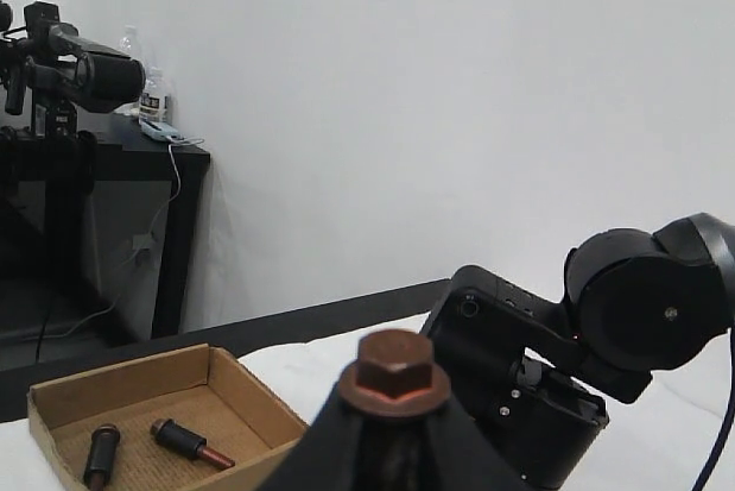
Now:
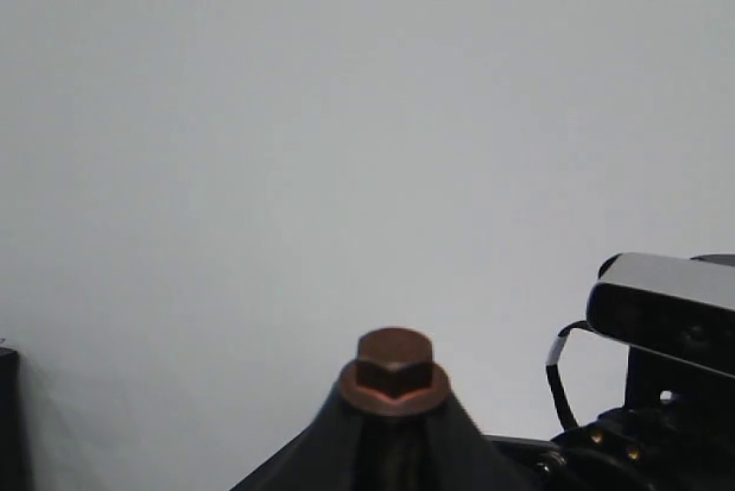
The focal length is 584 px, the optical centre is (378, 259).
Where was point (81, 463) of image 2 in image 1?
[232, 262]
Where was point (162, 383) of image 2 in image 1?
[315, 212]
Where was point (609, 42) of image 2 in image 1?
out of view
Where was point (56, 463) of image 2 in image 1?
[213, 257]
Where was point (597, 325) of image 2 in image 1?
moved
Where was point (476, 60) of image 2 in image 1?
out of view
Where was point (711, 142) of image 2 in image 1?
out of view
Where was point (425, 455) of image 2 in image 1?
on the gripper
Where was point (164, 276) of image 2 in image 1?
[345, 117]
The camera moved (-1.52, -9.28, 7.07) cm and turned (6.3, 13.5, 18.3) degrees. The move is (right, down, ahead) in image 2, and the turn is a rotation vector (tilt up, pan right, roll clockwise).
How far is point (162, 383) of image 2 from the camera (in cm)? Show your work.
Same point in image 1: (315, 212)
Lens distortion: small
Corrected for the turn = (315, 212) rotated by (-6.3, -13.5, -18.3) degrees = (170, 321)
Parallax in y = 321 - 383 = -62 px
Pixels from centre = 321 - 259 = 62 px
Depth = (focal length * move down - pixels from centre * move ahead) / parallax = (584 * (-9.28) - 62 * 7.07) / (-62) = (-5419.52 - 438.34) / (-62) = -5857.86 / (-62) = 94.5 cm
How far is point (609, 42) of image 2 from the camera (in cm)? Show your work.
Same point in image 1: out of view, so can't triangulate
Depth by eye ~ 53.2 cm
